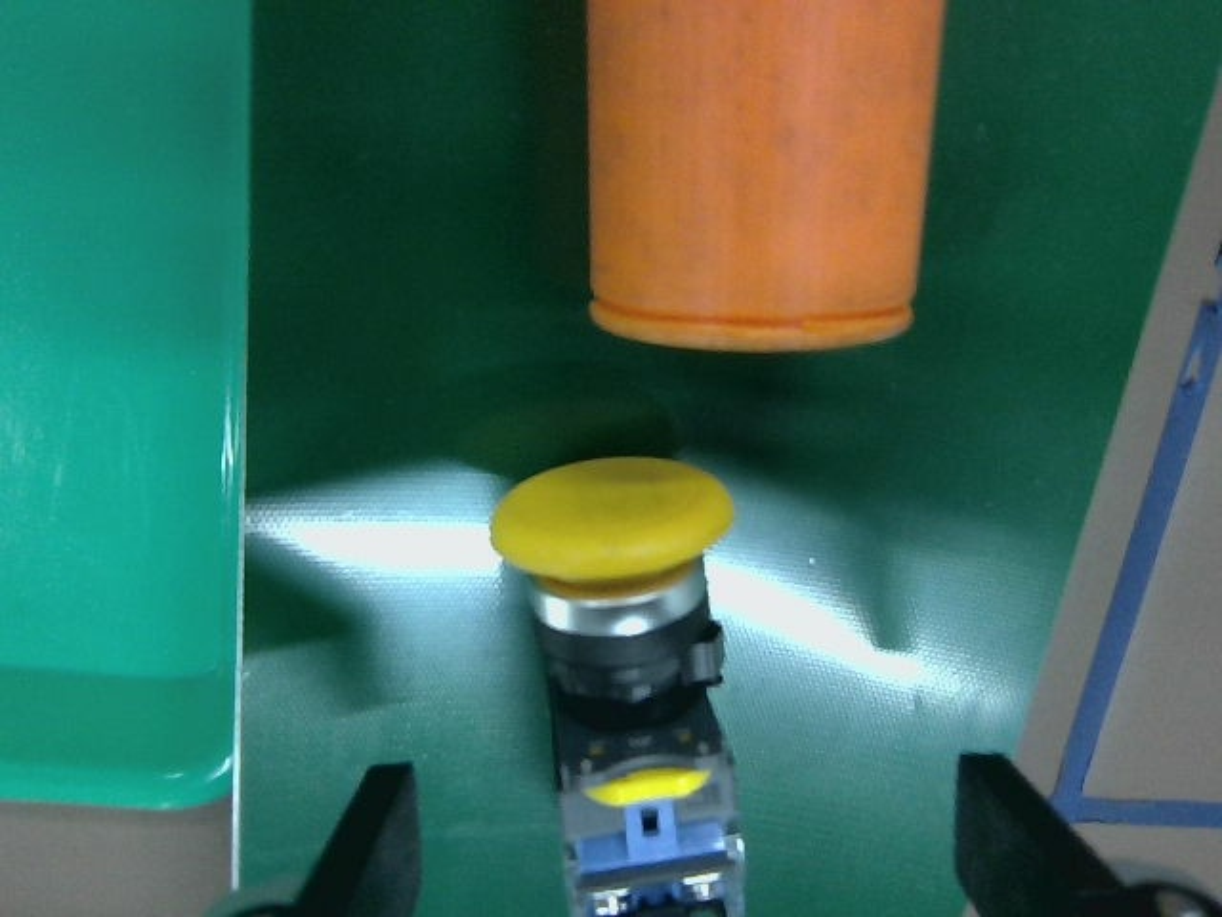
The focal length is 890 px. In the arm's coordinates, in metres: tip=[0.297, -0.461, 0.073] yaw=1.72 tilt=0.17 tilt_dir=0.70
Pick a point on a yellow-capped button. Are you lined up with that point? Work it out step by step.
Yellow-capped button: pixel (596, 520)
Going straight down, the gripper lands at: (680, 780)
Error right in the picture ≈ -0.015 m
Error up in the picture ≈ 0.055 m
Picture right, in the arm's axes = (cos(yaw), sin(yaw)) = (cos(1.72), sin(1.72)) = (-0.149, 0.989)
Picture up, in the arm's axes = (-sin(yaw), cos(yaw)) = (-0.989, -0.149)
Move = error right × picture right + error up × picture up = -0.015 × (-0.149, 0.989) + 0.055 × (-0.989, -0.149) = (-0.052, -0.023) m
Goal = tip + move = (0.297, -0.461) + (-0.052, -0.023) = (0.245, -0.484) m
Distance to move = √((-0.052)² + (-0.023)²) = 0.057 m
Lined up (within 0.02 m)? 0.057 ≥ 0.02, so no
